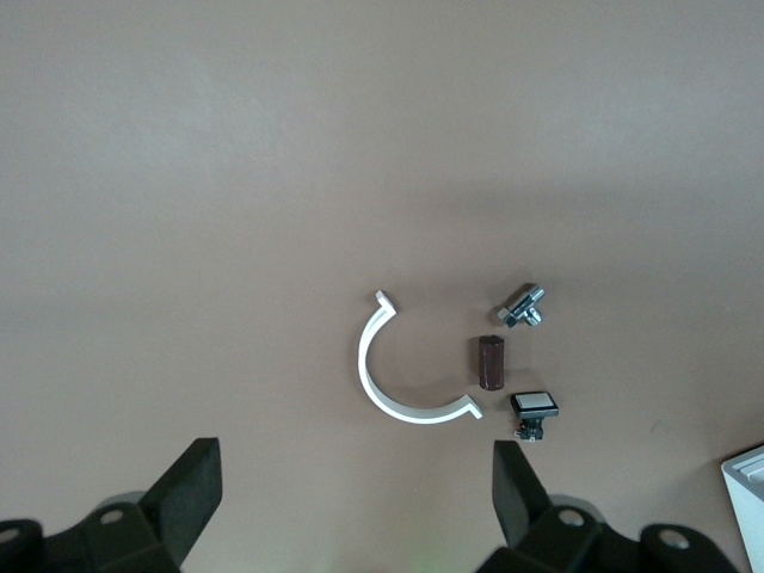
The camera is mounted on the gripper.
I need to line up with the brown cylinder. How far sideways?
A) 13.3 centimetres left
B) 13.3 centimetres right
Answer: B)
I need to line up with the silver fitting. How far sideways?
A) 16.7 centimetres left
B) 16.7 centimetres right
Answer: B)
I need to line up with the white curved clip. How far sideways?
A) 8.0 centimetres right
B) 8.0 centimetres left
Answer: A)
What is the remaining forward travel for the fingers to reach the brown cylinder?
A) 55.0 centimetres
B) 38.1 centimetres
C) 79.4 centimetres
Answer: B)
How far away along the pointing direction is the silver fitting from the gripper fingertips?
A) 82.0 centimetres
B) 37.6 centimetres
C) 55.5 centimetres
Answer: B)
